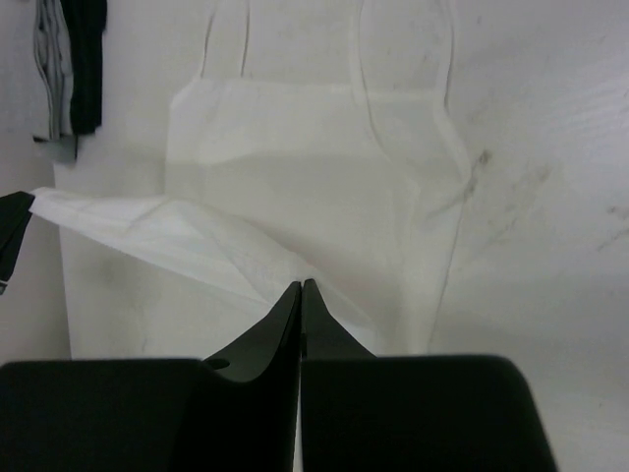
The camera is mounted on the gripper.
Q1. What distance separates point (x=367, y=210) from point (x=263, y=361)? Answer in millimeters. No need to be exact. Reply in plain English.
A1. It comes to 209 millimeters.

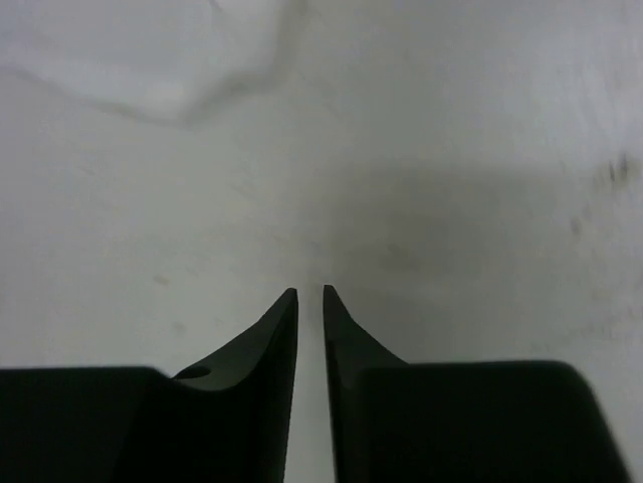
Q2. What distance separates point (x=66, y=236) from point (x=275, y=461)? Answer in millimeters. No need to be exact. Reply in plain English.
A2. It comes to 250 millimeters.

